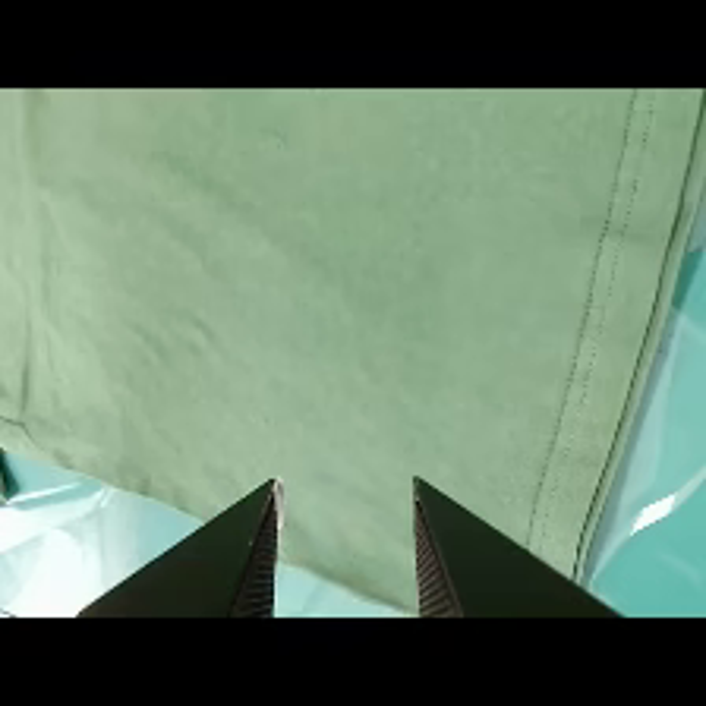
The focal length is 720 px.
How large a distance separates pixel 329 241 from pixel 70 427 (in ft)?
0.733

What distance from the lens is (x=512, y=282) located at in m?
0.290

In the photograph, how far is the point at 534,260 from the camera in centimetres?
28.4

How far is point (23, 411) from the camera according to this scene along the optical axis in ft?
1.541

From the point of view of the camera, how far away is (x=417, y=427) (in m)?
0.333

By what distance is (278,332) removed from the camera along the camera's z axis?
353 mm

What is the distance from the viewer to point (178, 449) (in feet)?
1.357

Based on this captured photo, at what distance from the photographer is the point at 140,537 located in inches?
18.01

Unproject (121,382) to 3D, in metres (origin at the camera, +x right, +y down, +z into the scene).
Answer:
(-0.107, -0.005, 0.418)

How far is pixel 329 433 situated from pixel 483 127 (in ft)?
0.516

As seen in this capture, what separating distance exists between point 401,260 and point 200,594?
22.5 centimetres

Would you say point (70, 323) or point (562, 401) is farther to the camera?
point (70, 323)

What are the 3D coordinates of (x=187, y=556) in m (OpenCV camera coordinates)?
(-0.020, 0.028, 0.124)

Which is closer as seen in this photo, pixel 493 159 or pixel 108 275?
pixel 493 159

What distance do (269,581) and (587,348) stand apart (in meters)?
0.185

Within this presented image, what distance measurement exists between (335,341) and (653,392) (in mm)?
137

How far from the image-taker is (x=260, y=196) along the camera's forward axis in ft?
1.091

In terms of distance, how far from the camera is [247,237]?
343 millimetres

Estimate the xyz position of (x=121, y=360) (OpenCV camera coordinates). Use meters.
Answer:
(-0.106, -0.018, 0.412)

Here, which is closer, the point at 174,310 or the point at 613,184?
the point at 613,184

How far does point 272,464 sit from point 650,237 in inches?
8.28
